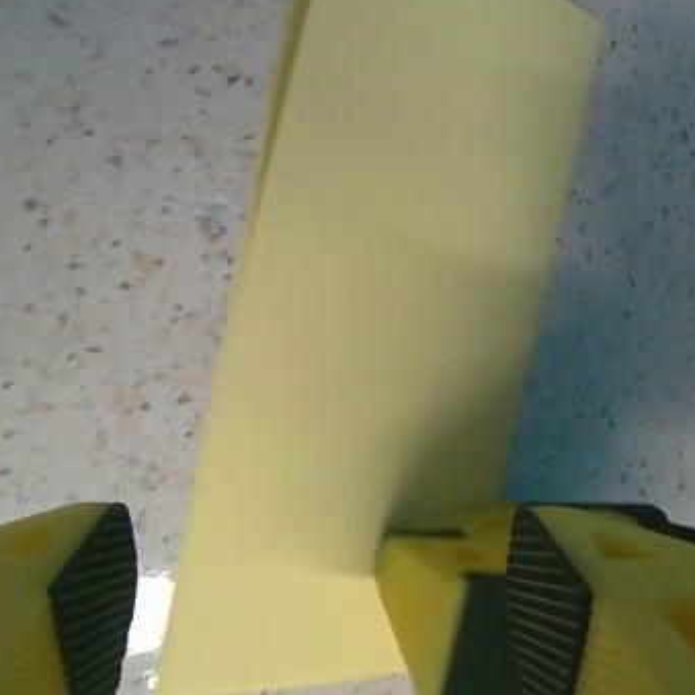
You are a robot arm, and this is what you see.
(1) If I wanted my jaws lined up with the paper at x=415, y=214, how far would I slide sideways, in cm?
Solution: right by 2.4 centimetres
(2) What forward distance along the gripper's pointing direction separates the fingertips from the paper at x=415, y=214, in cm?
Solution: approx. 12.4 centimetres
